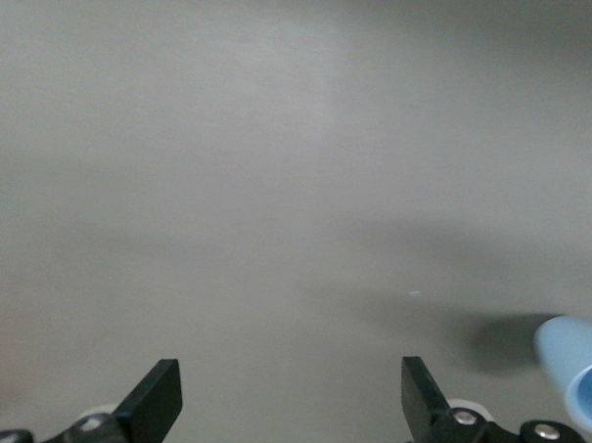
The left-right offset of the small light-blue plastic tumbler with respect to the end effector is 0.253m to the right.
